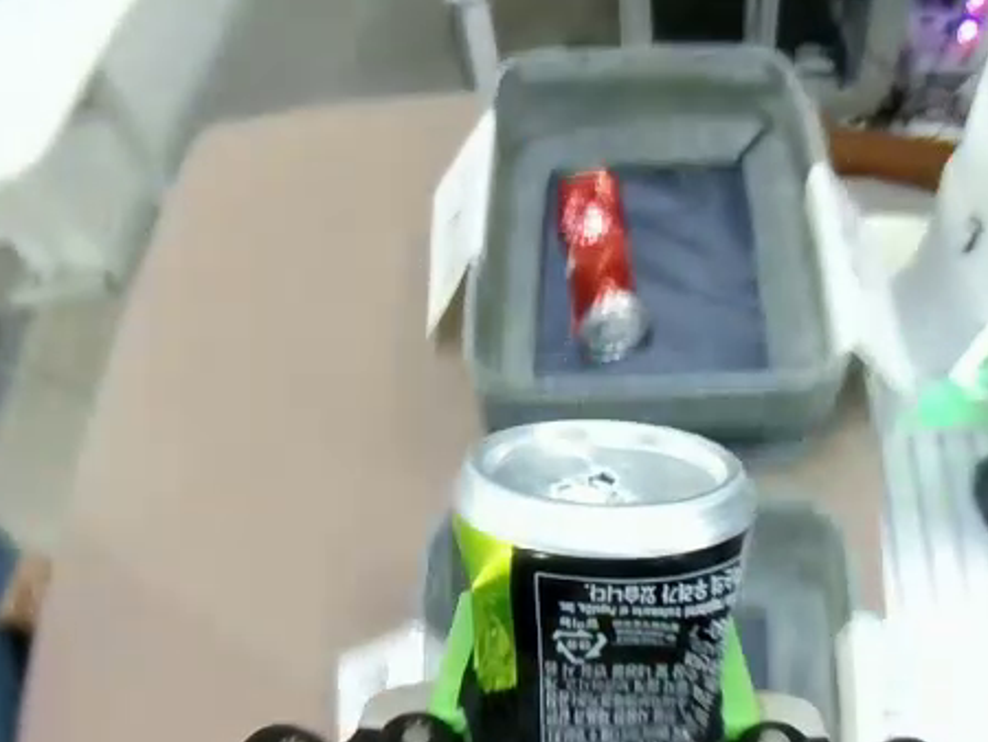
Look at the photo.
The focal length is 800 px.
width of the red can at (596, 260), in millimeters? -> Looks like 45 millimeters.
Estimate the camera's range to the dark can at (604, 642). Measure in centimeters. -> Around 11.3 centimeters.
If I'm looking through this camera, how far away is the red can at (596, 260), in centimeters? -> About 52.5 centimeters from the camera.
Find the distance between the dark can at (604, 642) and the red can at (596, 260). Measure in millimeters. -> Roughly 443 millimeters in a straight line.
